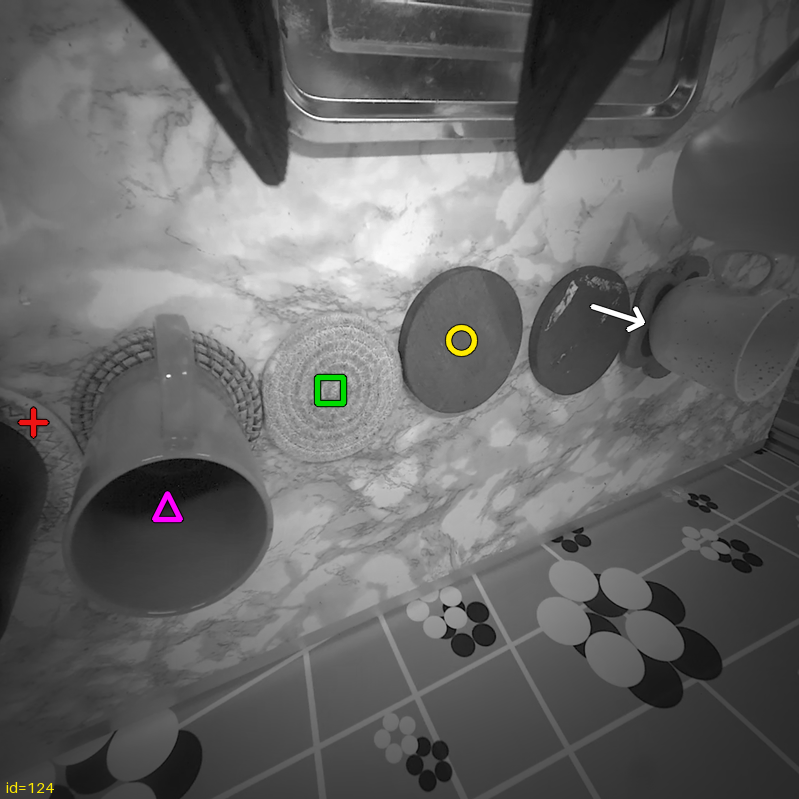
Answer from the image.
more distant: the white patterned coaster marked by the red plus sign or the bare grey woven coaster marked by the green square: the bare grey woven coaster
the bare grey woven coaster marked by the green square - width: 4 inches
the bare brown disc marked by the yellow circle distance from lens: 14 inches
